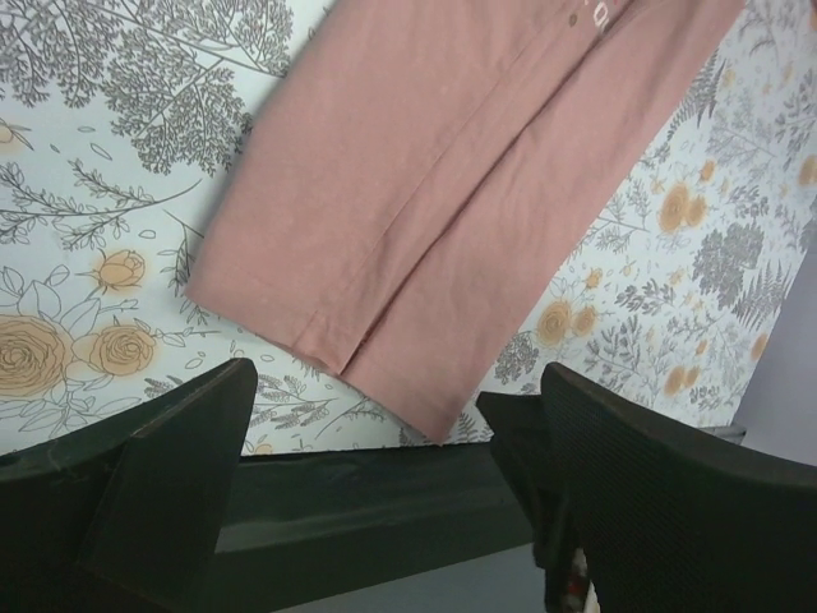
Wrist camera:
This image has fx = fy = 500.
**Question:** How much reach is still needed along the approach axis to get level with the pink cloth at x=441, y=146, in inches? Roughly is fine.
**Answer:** 7 inches

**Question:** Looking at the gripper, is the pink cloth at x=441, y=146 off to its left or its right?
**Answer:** Right

